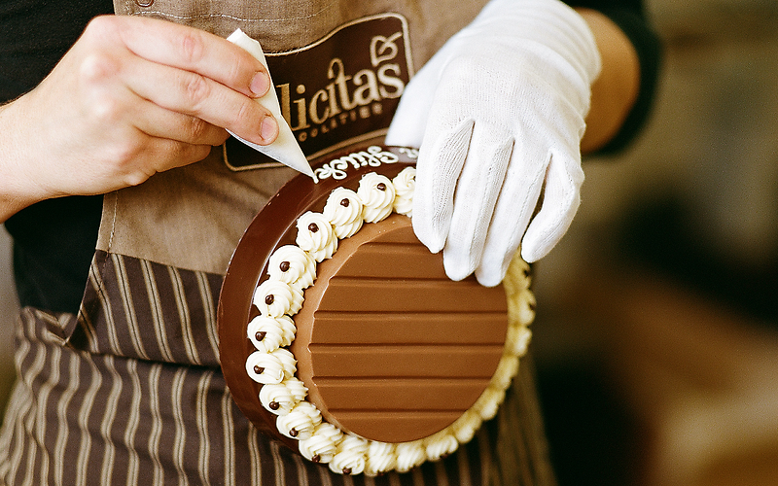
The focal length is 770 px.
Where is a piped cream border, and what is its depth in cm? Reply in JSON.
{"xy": [371, 450], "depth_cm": 46.2}
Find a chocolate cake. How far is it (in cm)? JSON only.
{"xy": [365, 323], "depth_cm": 43.8}
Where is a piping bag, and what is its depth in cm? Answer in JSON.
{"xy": [269, 101], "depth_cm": 41.0}
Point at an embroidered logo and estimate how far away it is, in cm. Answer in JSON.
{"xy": [337, 87], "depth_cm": 48.6}
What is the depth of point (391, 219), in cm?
44.5
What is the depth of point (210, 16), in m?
0.44
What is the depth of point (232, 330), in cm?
43.1
